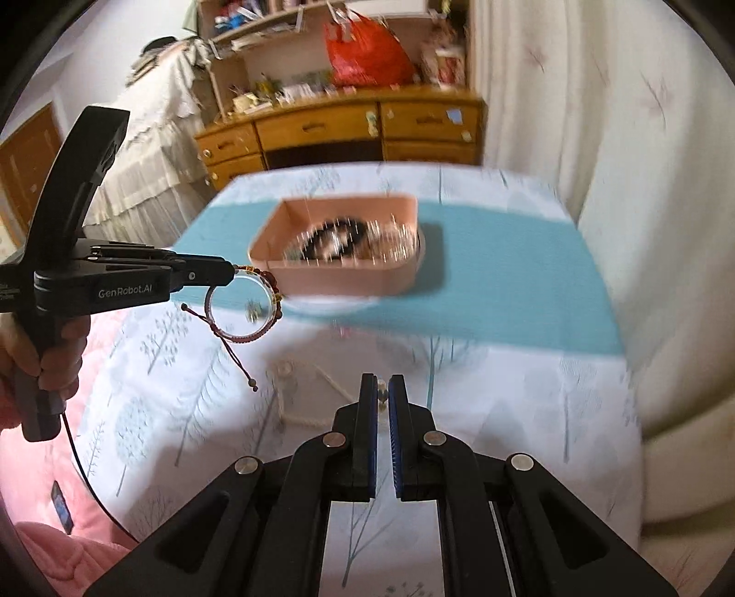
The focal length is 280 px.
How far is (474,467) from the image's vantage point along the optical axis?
0.064m

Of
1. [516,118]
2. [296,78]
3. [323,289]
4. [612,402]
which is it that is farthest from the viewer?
[296,78]

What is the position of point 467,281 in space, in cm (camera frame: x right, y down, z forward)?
(9.7, -3.6, 29.3)

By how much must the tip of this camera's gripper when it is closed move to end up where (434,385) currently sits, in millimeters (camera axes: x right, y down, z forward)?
(45, 21, 97)

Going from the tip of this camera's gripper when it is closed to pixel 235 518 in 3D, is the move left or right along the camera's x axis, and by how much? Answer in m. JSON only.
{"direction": "left", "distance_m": 0.034}

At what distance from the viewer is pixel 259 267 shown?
0.281m

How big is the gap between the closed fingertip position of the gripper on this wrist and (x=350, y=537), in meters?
0.128

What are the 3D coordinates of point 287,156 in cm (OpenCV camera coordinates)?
(-38.3, -66.7, 101.4)

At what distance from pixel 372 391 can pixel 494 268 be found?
0.252 m

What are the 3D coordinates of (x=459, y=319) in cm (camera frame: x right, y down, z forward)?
(7.8, 0.5, 26.3)

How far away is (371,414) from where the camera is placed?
0.091 m

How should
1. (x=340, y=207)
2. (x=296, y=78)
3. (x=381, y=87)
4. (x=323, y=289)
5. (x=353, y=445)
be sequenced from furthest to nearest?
(x=296, y=78), (x=381, y=87), (x=340, y=207), (x=323, y=289), (x=353, y=445)

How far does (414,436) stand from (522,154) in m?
0.714

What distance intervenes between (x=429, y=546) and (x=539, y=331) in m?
0.215

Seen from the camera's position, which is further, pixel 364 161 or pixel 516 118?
pixel 364 161

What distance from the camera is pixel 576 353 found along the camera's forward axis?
22.5 cm

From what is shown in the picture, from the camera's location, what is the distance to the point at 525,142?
0.511 metres

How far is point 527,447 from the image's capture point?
183mm

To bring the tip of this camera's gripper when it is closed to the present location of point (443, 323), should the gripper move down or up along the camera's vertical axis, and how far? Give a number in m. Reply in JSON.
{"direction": "up", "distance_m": 0.029}

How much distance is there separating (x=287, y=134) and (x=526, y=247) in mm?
1038

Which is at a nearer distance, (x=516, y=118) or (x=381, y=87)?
(x=516, y=118)

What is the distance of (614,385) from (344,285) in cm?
29.9

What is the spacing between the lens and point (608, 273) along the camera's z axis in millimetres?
259

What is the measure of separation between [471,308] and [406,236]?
11.4cm

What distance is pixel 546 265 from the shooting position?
299 millimetres

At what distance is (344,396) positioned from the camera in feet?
0.747

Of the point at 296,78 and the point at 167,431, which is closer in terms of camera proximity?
the point at 167,431
